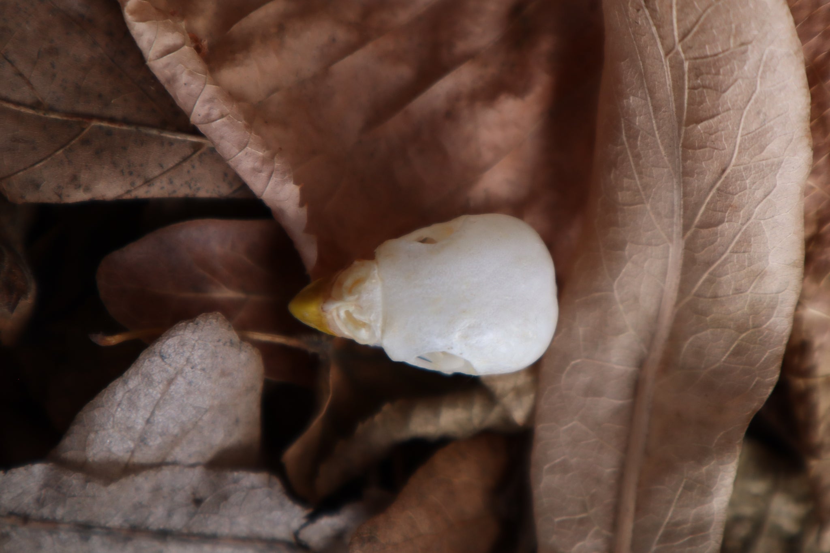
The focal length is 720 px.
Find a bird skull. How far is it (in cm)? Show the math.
Pixel: (446, 296)
Opposite edges: (289, 306), (554, 291)
Apparent span = √((554 - 289)² + (306 - 291)²) = 265 px
True span ≈ 2.7 cm
Distance = focal length × true span / apparent span = 720 × 2.7 / 265 = 7.3 cm
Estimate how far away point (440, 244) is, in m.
0.07
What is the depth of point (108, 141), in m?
0.08
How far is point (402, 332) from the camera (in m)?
0.07
